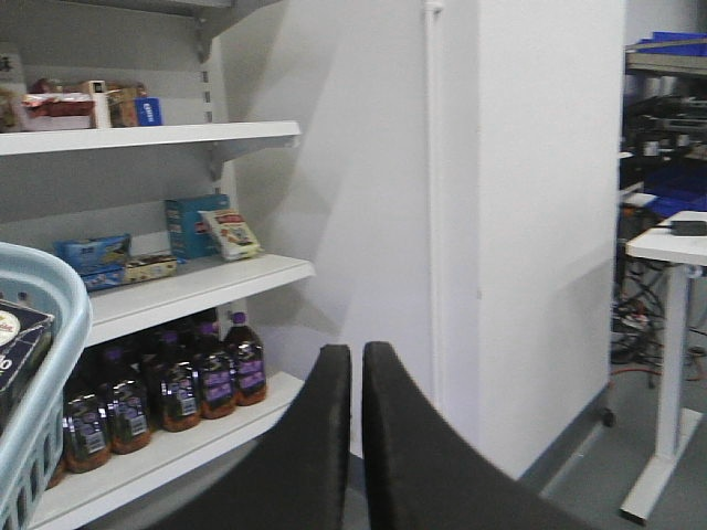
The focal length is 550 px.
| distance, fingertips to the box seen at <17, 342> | 20.5 centimeters |
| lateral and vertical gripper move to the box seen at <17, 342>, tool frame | left 15.3 centimeters, down 6.2 centimeters |
